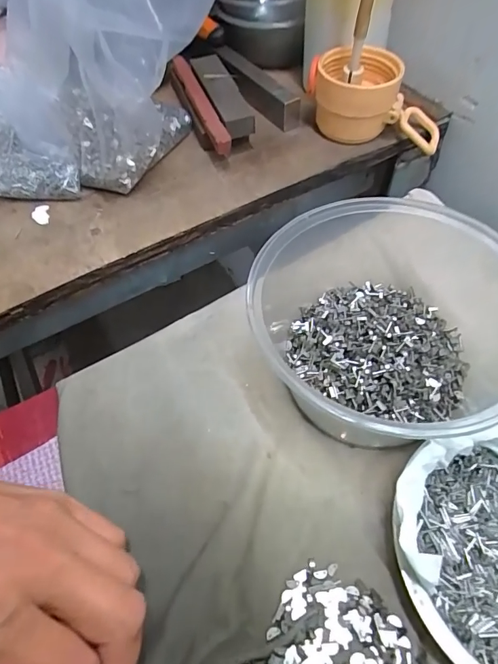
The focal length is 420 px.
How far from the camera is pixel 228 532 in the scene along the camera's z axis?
0.208 metres

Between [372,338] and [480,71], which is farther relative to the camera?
[480,71]

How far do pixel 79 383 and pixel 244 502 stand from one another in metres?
0.133

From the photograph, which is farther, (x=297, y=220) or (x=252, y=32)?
(x=252, y=32)

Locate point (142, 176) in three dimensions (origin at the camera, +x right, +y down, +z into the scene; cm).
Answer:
(-8.4, -12.2, 33.5)

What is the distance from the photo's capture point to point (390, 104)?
32.1 cm

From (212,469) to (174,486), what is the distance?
22 mm

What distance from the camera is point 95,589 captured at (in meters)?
0.157

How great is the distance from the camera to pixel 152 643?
0.186m

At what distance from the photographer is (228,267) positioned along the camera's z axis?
39.2cm

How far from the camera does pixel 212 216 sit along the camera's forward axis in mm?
305

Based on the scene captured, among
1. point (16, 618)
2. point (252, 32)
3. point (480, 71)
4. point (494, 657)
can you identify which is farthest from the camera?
point (252, 32)

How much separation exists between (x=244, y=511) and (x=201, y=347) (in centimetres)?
10.6

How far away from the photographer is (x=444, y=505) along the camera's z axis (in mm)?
211

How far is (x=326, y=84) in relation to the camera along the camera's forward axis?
314 mm

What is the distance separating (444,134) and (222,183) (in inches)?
7.89

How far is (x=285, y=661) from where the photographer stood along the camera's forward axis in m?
0.181

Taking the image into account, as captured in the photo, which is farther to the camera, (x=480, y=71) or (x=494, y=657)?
(x=480, y=71)

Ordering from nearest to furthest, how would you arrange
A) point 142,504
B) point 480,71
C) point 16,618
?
1. point 16,618
2. point 142,504
3. point 480,71

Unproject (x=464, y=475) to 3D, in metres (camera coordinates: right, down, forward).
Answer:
(0.110, 0.073, 0.217)

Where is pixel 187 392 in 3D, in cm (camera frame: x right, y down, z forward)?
(-3.8, 3.7, 26.0)

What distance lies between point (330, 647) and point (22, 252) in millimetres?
294

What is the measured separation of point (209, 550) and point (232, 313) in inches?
5.80
